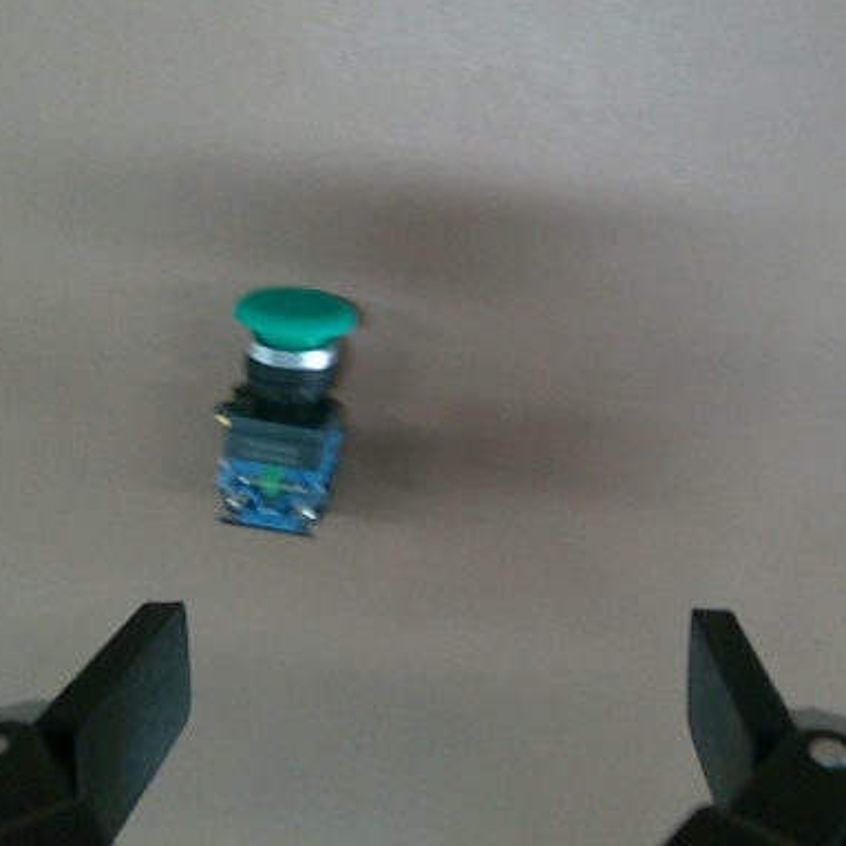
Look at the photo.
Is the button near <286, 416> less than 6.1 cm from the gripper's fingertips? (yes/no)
no
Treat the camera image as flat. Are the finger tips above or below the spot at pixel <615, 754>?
above
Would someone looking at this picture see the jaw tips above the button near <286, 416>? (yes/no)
no
